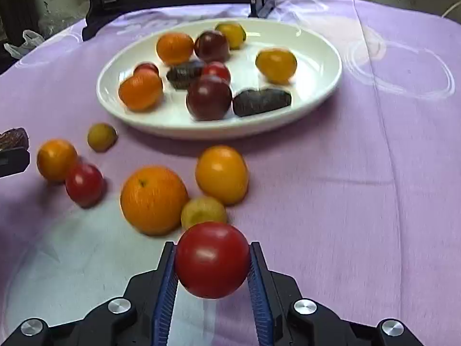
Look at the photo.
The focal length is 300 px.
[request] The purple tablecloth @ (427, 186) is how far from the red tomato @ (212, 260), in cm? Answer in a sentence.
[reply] Between the red tomato @ (212, 260) and the purple tablecloth @ (427, 186), the distance is 18.5 cm.
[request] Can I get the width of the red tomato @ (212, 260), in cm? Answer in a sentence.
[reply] Width-wise, the red tomato @ (212, 260) comes in at 2.8 cm.
